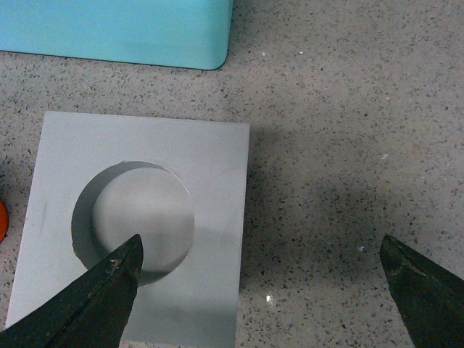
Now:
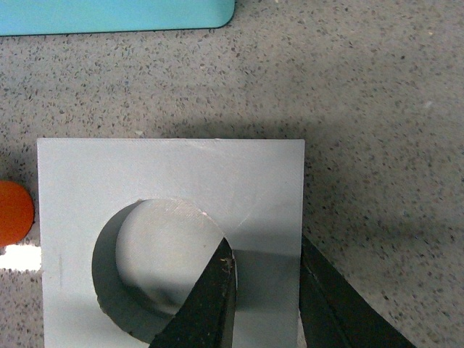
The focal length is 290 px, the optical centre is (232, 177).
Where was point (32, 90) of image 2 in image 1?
[23, 105]
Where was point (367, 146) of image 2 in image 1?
[333, 187]
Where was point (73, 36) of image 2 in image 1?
[72, 60]
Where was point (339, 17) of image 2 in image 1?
[316, 75]
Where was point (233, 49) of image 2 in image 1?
[222, 90]
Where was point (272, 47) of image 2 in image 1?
[257, 93]
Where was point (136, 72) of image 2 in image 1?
[130, 100]
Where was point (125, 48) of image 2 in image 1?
[121, 77]
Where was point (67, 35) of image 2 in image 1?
[65, 58]
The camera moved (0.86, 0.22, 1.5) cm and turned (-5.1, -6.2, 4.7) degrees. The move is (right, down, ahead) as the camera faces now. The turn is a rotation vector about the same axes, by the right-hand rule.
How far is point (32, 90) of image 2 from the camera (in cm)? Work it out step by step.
Same point in image 1: (23, 105)
Lens distortion: small
Without the rotation = (23, 105) rotated by (5.1, 6.2, -4.7) degrees = (58, 98)
Parallax in x = 58 - 32 = 26 px
Pixels from centre = 58 - 232 = -174 px
Depth = (focal length × move right - pixels from centre × move ahead) / parallax = (290 × 0.86 - (-174) × 1.5) / 26 = (249.4 - (-261)) / 26 = 510.4 / 26 = 19.6 cm
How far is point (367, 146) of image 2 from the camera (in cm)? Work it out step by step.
Same point in image 1: (333, 187)
Lens distortion: small
Without the rotation = (333, 187) rotated by (5.1, 6.2, -4.7) degrees = (369, 151)
Parallax in y = 151 - 146 = 5 px, too small to triangulate
Depth ≈ 17.0 cm
